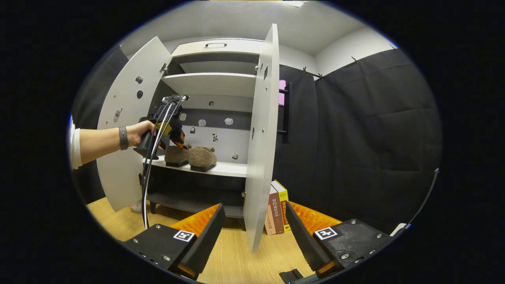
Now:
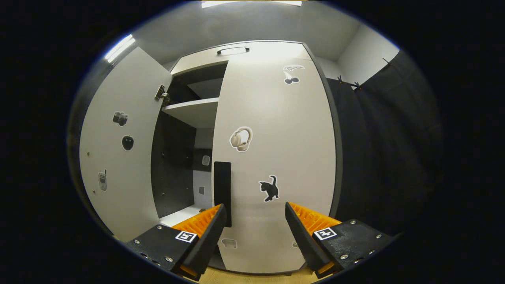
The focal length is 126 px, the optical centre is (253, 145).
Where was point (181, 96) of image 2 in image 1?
[174, 70]
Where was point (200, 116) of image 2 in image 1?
[185, 85]
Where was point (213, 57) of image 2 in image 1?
[202, 48]
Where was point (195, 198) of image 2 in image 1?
hidden
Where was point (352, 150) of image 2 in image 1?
[301, 124]
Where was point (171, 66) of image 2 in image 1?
[170, 48]
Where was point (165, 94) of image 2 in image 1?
[166, 68]
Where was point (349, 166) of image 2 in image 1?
[297, 136]
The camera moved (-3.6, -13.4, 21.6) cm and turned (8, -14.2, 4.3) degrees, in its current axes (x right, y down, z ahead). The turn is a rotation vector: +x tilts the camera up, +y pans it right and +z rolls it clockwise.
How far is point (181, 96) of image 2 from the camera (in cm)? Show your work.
Match in image 1: (174, 70)
Lens distortion: too large to triangulate
Depth ≈ 42.9 cm
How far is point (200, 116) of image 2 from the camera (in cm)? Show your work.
Match in image 1: (185, 85)
Lens distortion: too large to triangulate
Depth ≈ 43.0 cm
